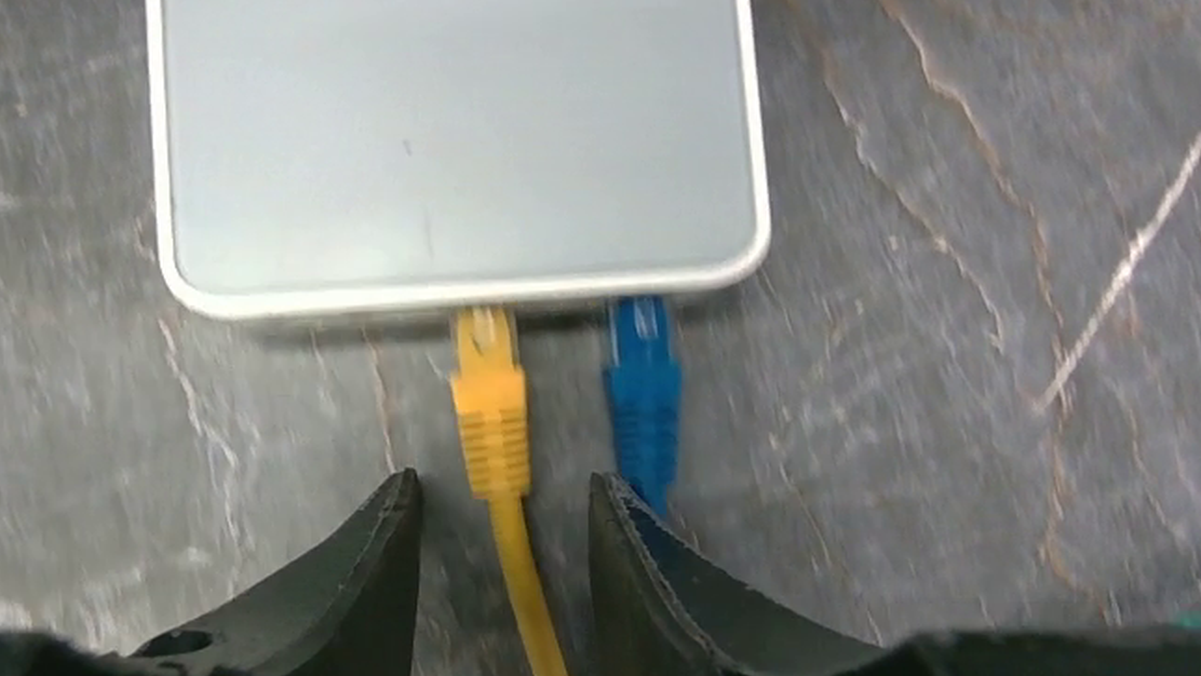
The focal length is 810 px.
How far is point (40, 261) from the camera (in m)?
0.153
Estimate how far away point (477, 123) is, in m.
0.137
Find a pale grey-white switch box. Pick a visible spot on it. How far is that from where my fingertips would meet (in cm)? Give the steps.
Where the fingertips would meet: at (507, 490), depth ~ 14.9 cm
Pale grey-white switch box: at (455, 120), depth ~ 13.7 cm
Forward = object depth - fingertip depth = 13.7 - 14.9 = -1.2 cm
Right of the fingertips ~ -0.9 cm
Down from the fingertips ~ -6.4 cm
Total distance = sqrt(forward**2 + right**2 + down**2) = sqrt((-1.2)**2 + (-0.9)**2 + (-6.4)**2) = 6.6 cm
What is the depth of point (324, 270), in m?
0.136
